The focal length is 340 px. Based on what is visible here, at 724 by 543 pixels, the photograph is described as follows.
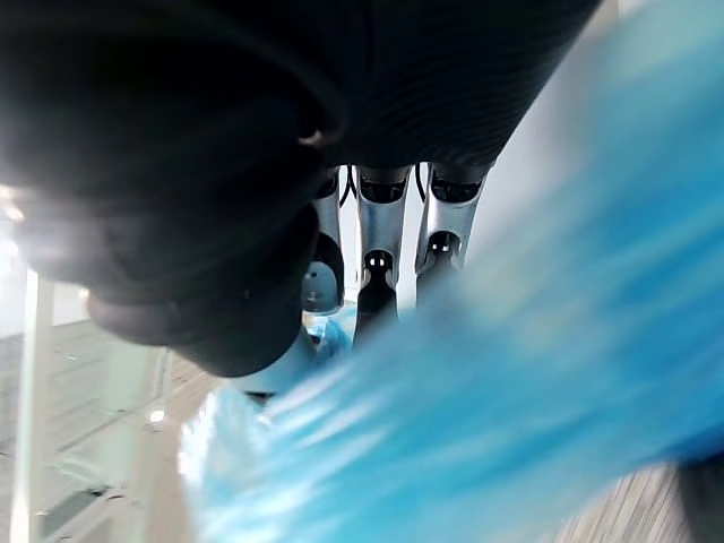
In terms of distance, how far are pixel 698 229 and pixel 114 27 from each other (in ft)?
0.501

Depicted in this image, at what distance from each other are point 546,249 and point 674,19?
18.0 centimetres

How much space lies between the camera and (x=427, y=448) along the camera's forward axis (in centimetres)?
9.9

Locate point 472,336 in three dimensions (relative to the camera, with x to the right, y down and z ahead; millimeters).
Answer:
(38, 16, 108)

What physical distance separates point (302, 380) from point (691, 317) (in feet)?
0.434

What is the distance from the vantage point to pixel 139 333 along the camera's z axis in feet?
0.203

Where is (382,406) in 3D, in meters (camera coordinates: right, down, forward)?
(0.009, 0.035, 0.101)

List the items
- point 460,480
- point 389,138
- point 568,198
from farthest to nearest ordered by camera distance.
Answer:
point 568,198 > point 460,480 > point 389,138

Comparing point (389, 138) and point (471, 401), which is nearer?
point (389, 138)

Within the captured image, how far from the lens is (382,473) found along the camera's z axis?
99mm

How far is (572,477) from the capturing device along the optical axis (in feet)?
0.334

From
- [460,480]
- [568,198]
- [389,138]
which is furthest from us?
[568,198]

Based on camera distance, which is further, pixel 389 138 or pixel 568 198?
pixel 568 198

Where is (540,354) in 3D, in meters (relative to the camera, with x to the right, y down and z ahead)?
(0.058, 0.021, 0.106)

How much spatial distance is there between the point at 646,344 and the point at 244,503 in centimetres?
15.6

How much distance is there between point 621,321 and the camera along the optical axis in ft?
0.373

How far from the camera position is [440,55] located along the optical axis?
0.044 meters

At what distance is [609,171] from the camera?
0.125m

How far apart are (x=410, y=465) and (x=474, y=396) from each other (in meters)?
0.027

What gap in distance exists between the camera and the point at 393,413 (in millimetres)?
100

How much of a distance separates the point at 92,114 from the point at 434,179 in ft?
0.271

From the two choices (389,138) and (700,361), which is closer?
(389,138)

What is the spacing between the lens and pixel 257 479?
10.6 centimetres
